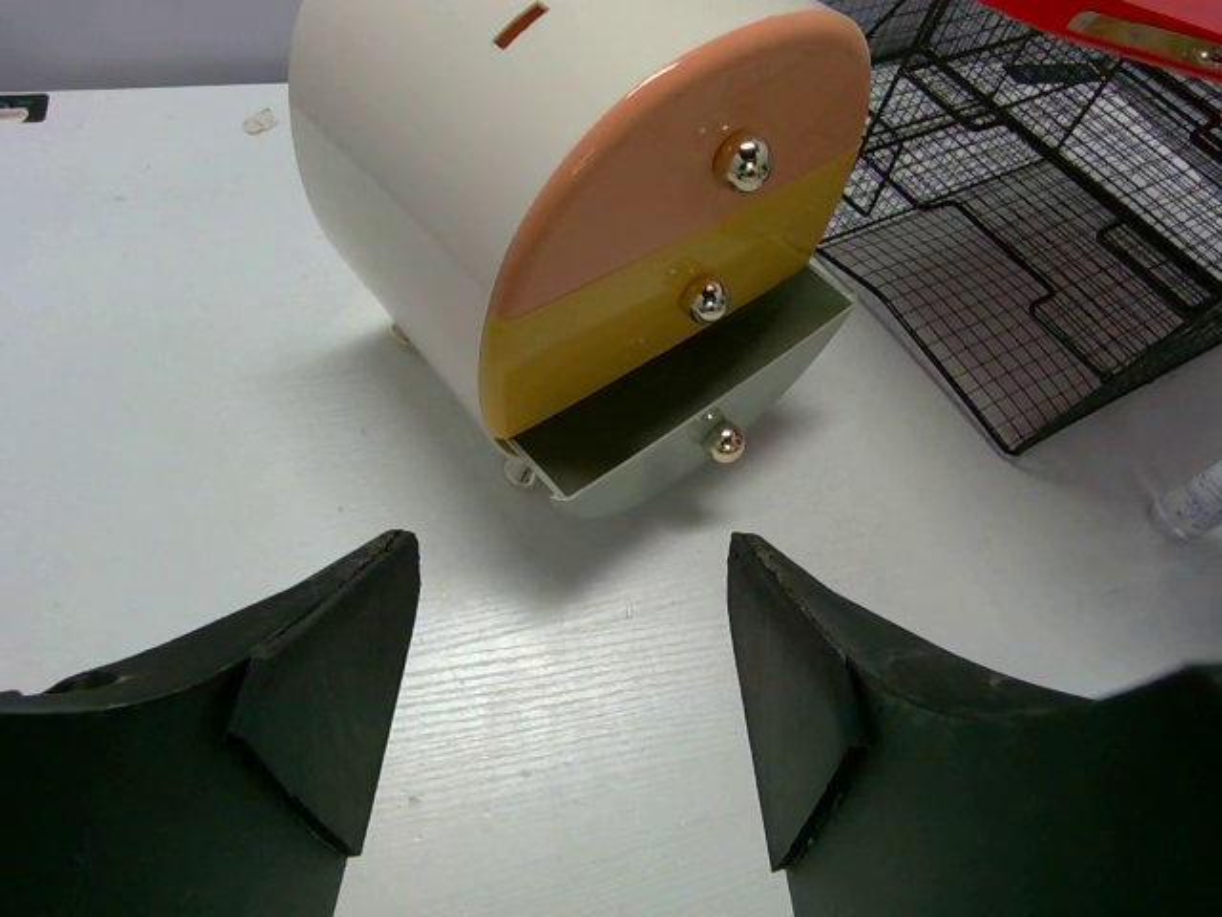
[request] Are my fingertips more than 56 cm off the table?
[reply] No
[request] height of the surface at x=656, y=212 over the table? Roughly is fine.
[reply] 20 cm
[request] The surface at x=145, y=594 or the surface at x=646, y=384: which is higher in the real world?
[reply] The surface at x=646, y=384
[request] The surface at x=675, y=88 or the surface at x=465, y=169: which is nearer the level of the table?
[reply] The surface at x=465, y=169
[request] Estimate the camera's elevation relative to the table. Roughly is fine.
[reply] 39 cm
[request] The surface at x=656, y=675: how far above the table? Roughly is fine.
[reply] 0 cm
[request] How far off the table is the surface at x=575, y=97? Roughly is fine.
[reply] 24 cm
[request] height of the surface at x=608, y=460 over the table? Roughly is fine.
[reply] 9 cm
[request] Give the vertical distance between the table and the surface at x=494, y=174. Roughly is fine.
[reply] 22 cm
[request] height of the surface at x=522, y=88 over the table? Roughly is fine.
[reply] 24 cm
